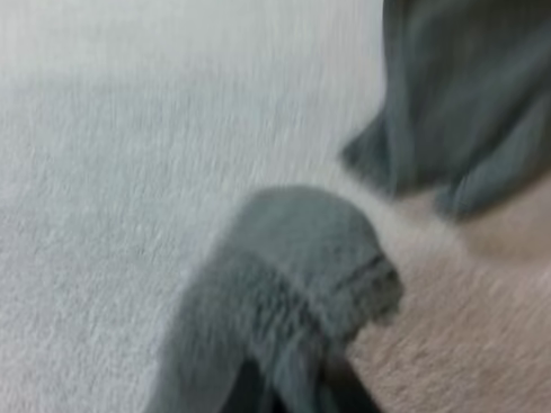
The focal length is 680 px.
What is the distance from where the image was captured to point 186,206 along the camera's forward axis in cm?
41.6

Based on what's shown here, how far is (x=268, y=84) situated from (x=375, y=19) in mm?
79

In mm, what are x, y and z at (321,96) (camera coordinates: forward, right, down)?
(424, 29, -68)

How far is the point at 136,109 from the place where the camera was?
452mm

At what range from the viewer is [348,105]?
41.7cm

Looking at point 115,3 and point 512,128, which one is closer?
point 512,128

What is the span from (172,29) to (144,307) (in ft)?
0.643

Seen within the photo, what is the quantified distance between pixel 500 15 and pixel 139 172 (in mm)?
231

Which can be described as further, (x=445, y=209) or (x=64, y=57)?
(x=64, y=57)

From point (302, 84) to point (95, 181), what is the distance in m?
0.146

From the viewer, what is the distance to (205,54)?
0.457 metres

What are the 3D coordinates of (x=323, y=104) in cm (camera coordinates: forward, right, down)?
(42.1, 3.0, -6.3)

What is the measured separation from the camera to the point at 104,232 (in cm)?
42.1

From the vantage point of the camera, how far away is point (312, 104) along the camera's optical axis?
423mm

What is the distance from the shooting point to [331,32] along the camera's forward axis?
44.0 cm

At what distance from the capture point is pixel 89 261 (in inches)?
16.36

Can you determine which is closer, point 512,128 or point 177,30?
point 512,128

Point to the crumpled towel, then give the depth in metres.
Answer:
(500, 70), 0.366 metres
